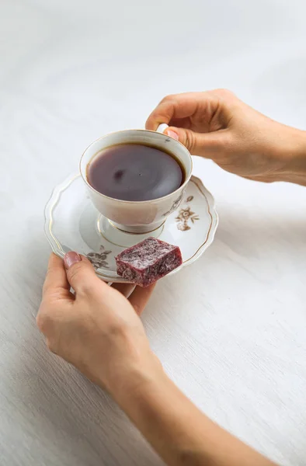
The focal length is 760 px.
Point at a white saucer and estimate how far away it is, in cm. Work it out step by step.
Position in the image: (112, 241)
Opposite edges: (45, 227), (216, 227)
Apparent span = 216 - 45 = 171 px
Actual span ≈ 14.0 cm
Depth = focal length * actual span / apparent span = 760 * 14.0 / 171 = 62.2 cm
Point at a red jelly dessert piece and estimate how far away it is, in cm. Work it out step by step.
Position in the image: (147, 261)
Opposite edges: (116, 269), (180, 252)
Apparent span = sqrt((180 - 116)^2 + (269 - 252)^2) = 66 px
Actual span ≈ 5.0 cm
Depth = focal length * actual span / apparent span = 760 * 5.0 / 66 = 57.6 cm
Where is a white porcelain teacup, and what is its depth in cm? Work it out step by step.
Position in the image: (144, 208)
Opposite edges: (132, 232), (144, 130)
Apparent span = sqrt((144 - 132)^2 + (232 - 130)^2) = 103 px
Actual span ≈ 8.1 cm
Depth = focal length * actual span / apparent span = 760 * 8.1 / 103 = 59.8 cm
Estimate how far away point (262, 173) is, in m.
0.69
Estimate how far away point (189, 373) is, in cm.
56.7
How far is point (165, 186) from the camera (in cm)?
60.5
